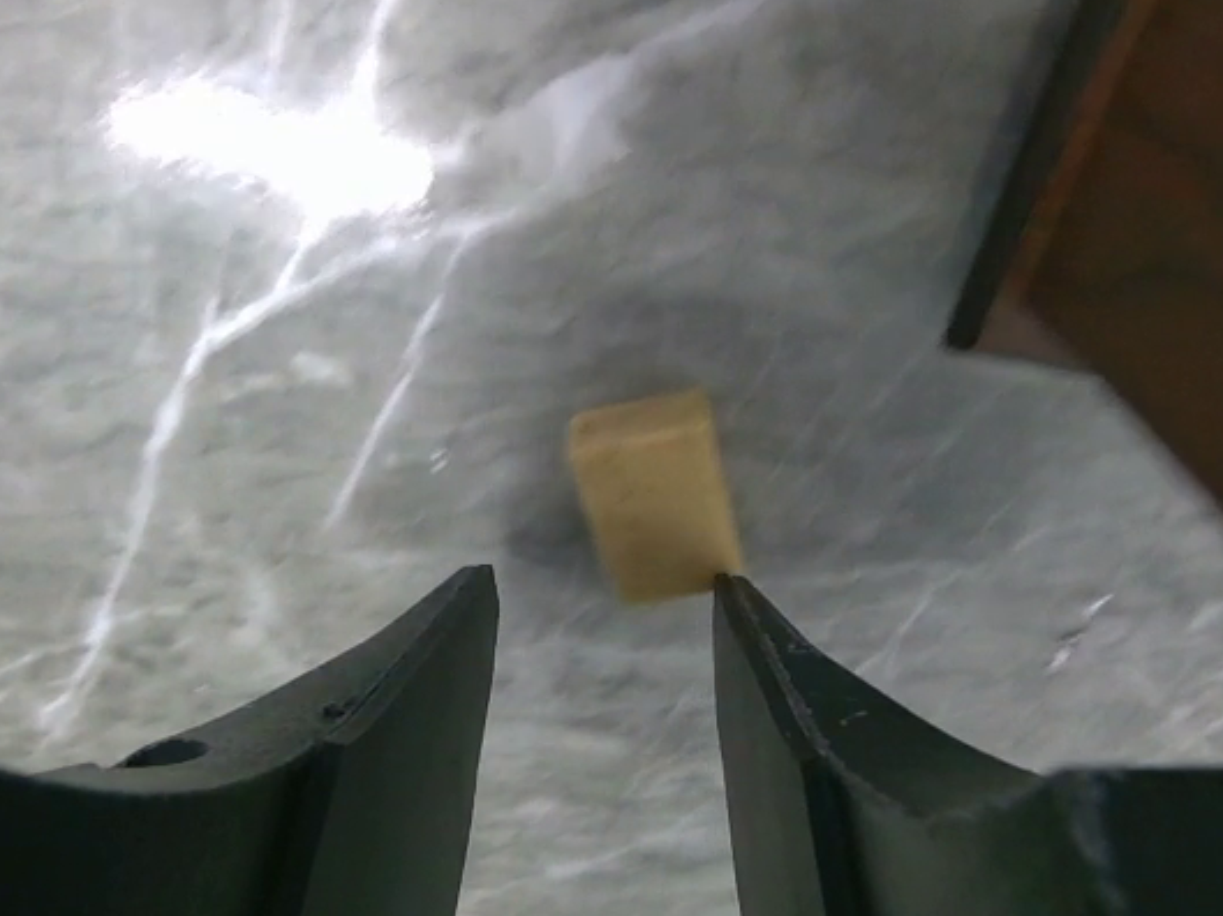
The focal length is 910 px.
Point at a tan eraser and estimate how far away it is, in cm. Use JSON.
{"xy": [646, 459], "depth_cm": 13.6}
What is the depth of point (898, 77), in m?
0.119
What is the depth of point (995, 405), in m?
0.147
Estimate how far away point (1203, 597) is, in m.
0.171
